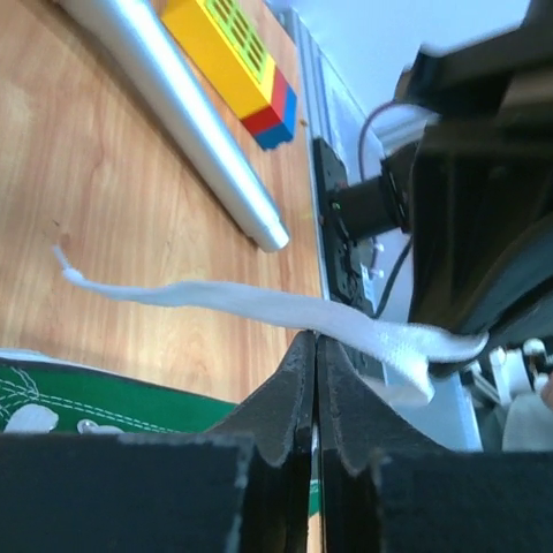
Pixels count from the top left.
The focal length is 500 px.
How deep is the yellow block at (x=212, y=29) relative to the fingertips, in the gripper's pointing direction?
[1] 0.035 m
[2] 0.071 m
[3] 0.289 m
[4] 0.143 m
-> [3] 0.289 m
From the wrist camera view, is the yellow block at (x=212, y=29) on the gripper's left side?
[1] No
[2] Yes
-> [2] Yes
